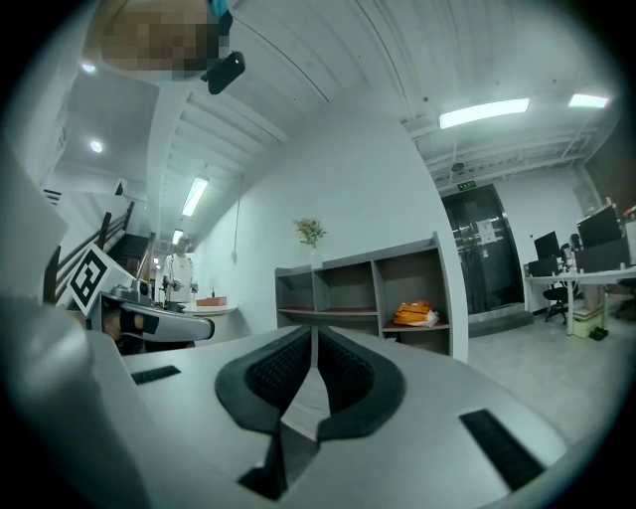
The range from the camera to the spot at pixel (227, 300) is 1.69 m.
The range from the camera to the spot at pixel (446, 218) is 0.53 m.
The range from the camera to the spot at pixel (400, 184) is 0.68 m.
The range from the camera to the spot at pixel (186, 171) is 1.70 m.
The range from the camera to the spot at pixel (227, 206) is 2.20 m.
